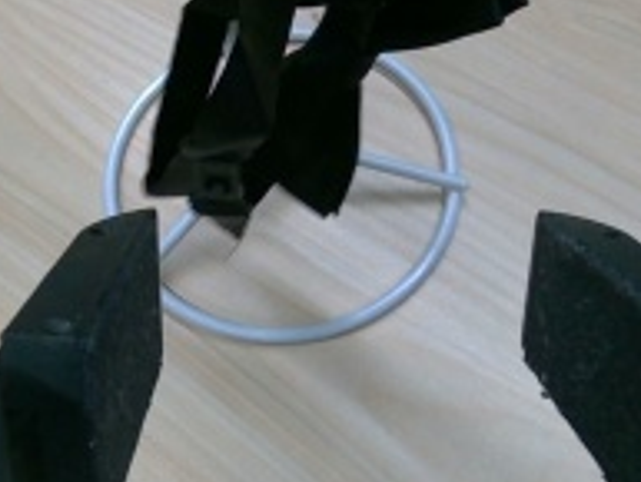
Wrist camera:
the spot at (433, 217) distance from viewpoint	270 mm
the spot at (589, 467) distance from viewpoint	233 mm
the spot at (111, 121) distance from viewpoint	290 mm
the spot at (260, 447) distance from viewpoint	236 mm
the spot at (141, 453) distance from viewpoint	235 mm
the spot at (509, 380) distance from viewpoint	245 mm
